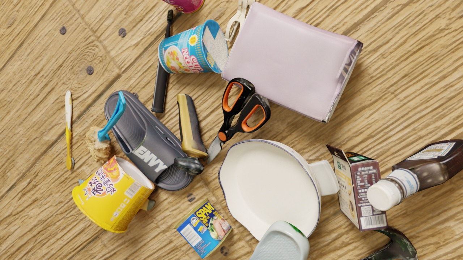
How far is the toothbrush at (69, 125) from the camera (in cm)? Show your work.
Edges: (68, 90), (70, 169)
Real size parallel to the image plane ≈ 19.0 cm
Apparent size = sqrt((70 - 68)^2 + (169 - 90)^2) = 79 px
Focal length ≈ 330 px
Distance from the camera = focal length * real size / apparent size = 330 * 19.0 / 79 = 79.4 cm
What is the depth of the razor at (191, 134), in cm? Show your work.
Edges: (190, 96), (188, 173)
Real size parallel to the image plane ≈ 15.3 cm
Apparent size = sqrt((190 - 188)^2 + (173 - 96)^2) = 77 px
Distance from the camera = focal length * real size / apparent size = 330 * 15.3 / 77 = 65.6 cm
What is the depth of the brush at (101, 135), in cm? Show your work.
Edges: (120, 91), (96, 161)
Real size parallel to the image plane ≈ 15.2 cm
Apparent size = sqrt((120 - 96)^2 + (161 - 91)^2) = 74 px
Distance from the camera = focal length * real size / apparent size = 330 * 15.2 / 74 = 67.8 cm
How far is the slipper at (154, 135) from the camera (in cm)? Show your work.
Edges: (106, 101), (189, 184)
Real size parallel to the image plane ≈ 24.6 cm
Apparent size = sqrt((189 - 106)^2 + (184 - 101)^2) = 117 px
Distance from the camera = focal length * real size / apparent size = 330 * 24.6 / 117 = 69.4 cm
